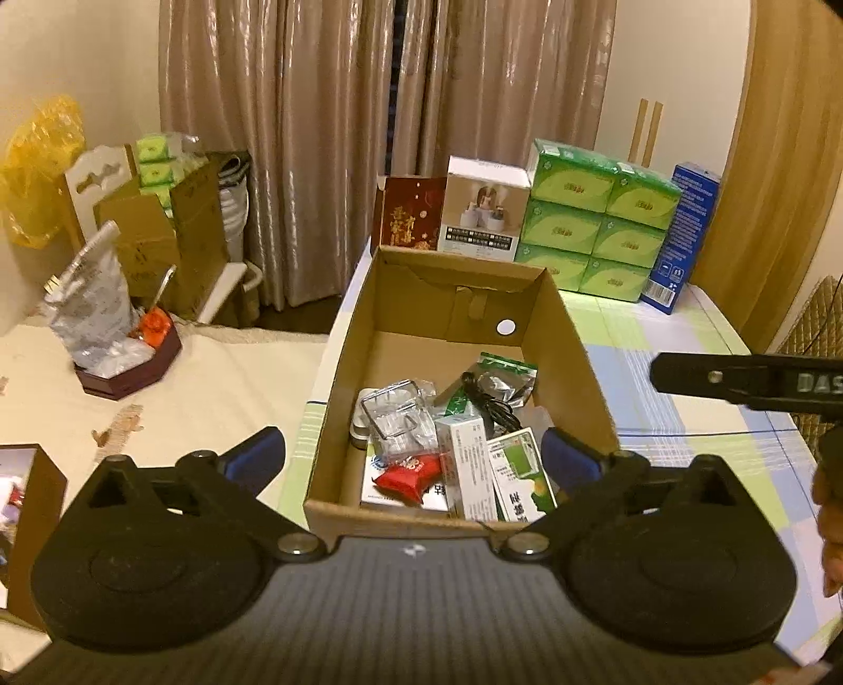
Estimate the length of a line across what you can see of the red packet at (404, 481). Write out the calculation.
Actual span ≈ 4.4 cm
Endpoints: (394, 496), (424, 454)
Span in the image = sqrt((424 - 394)^2 + (496 - 454)^2) = 52 px
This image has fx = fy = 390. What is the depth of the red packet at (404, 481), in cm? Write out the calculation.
Distance from the camera = focal length * actual span / span in the image = 390 * 4.4 / 52 = 33.0 cm
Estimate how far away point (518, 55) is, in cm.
116.8
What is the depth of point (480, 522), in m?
0.202
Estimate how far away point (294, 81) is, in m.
1.237
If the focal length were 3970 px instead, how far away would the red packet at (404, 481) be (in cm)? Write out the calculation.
Distance from the camera = focal length * actual span / span in the image = 3970 * 4.4 / 52 = 335.9 cm
